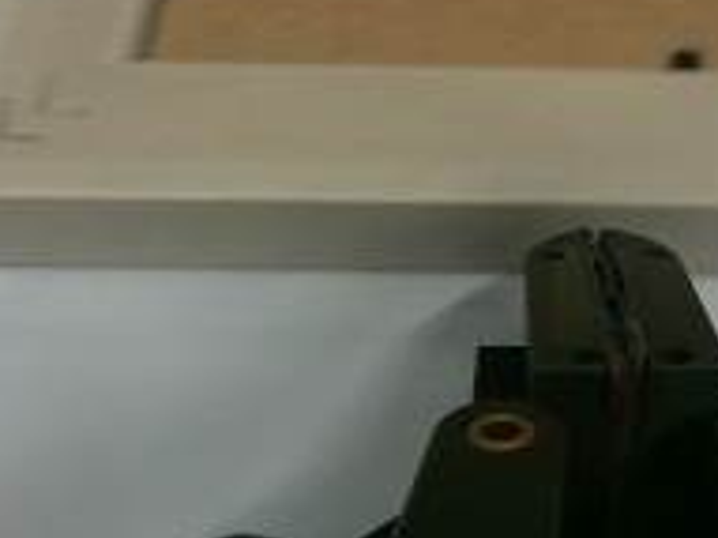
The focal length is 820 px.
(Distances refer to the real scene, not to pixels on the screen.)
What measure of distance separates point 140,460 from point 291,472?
27 mm

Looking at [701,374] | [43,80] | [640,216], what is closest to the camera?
[701,374]

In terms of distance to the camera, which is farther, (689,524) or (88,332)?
(88,332)

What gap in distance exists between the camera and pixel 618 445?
7.7cm

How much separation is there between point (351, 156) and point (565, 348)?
0.270 feet

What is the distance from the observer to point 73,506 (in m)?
0.152

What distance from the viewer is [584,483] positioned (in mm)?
79

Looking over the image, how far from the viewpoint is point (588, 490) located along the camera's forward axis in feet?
0.258

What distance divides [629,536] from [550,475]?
20 mm

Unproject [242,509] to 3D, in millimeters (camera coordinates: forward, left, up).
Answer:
(147, 19, -42)

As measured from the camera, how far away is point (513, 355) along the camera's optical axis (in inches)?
3.74

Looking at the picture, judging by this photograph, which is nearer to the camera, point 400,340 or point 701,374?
point 701,374

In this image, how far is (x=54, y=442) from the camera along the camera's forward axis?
15.8 centimetres

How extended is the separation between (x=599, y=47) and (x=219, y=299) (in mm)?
100

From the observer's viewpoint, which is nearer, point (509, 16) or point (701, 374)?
point (701, 374)

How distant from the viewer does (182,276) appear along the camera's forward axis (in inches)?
6.77

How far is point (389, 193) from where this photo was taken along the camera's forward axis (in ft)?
0.488

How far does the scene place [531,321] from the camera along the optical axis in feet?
0.286

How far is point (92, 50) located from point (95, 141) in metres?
0.025

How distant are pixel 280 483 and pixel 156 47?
103mm

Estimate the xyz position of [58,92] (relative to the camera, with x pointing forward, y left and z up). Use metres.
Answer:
(0.172, 0.057, 0.034)

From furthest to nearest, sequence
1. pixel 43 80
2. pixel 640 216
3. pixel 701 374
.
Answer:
pixel 43 80 > pixel 640 216 > pixel 701 374

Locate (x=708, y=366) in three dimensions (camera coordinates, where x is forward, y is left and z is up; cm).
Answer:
(7.4, -3.3, -0.9)
